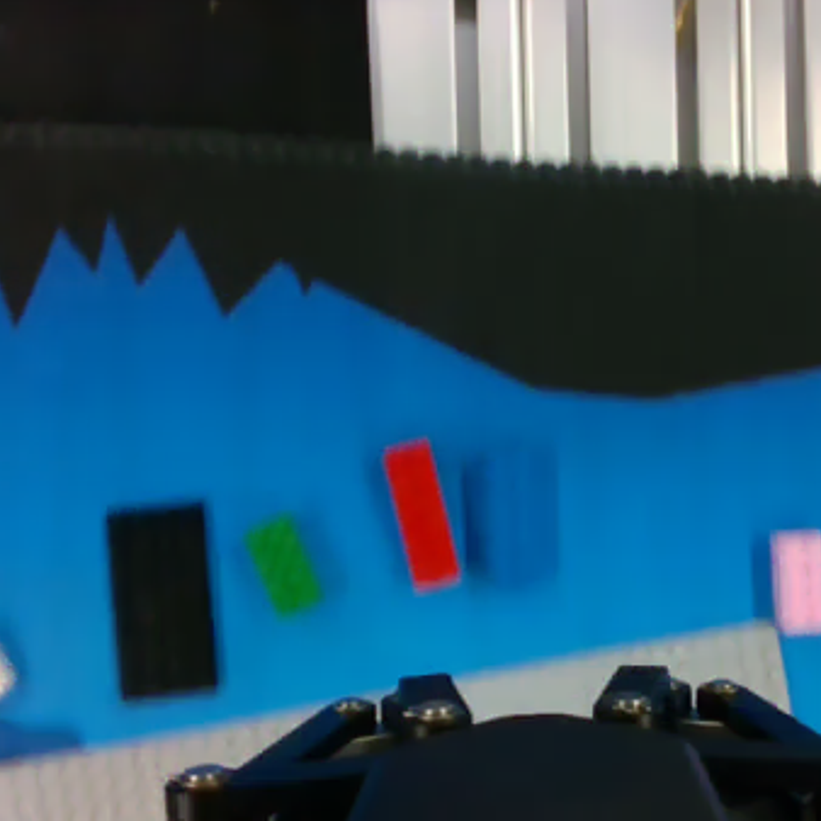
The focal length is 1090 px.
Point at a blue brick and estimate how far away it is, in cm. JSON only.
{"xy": [511, 479], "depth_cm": 39.0}
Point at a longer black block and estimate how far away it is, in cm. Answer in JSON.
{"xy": [163, 623], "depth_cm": 37.5}
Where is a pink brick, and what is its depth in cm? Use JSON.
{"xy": [802, 598], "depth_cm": 38.7}
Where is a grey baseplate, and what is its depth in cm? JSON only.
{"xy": [88, 785], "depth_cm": 37.2}
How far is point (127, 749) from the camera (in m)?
0.374
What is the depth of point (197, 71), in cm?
38.6
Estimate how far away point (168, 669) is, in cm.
37.4
